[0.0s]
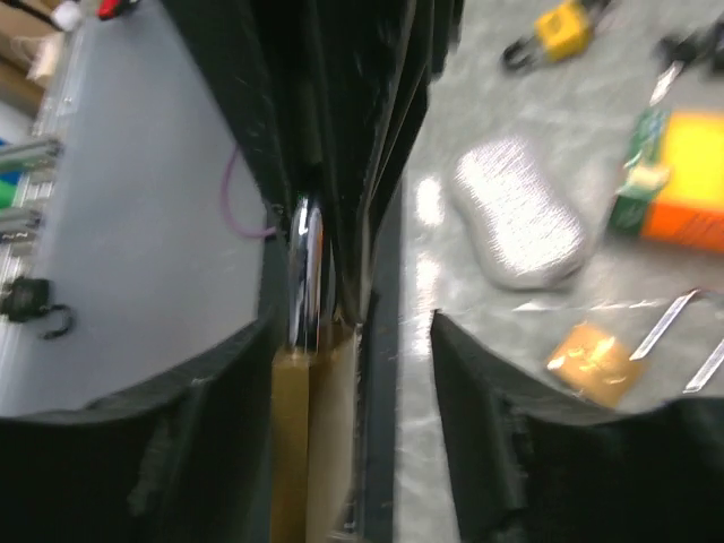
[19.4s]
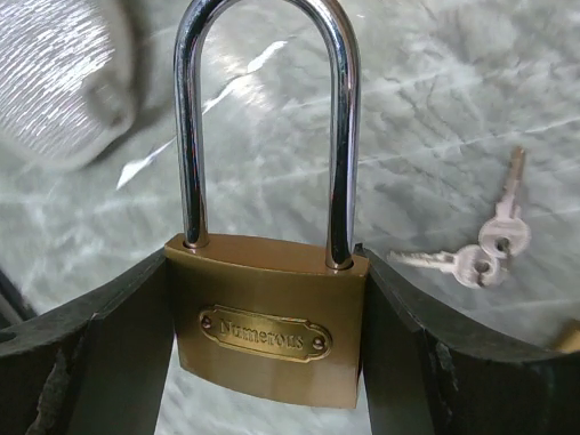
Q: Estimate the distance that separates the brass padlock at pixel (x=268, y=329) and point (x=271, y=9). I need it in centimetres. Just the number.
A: 12.8
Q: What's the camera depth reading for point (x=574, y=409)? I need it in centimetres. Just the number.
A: 3.9
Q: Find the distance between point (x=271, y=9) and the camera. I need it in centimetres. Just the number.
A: 17.9
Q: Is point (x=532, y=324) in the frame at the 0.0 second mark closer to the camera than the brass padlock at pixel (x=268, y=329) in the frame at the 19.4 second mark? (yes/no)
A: No.
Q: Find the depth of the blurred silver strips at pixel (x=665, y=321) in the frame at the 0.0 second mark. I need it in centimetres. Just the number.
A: 34.3
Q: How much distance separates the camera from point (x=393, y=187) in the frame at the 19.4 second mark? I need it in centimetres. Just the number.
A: 19.0
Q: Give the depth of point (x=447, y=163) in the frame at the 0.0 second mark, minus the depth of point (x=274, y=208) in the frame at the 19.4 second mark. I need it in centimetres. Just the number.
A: 24.2
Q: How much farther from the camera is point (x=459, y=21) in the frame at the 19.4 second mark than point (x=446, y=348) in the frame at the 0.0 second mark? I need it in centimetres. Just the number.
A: 4.4
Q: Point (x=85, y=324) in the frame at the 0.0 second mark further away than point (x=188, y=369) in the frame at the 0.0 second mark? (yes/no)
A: Yes.
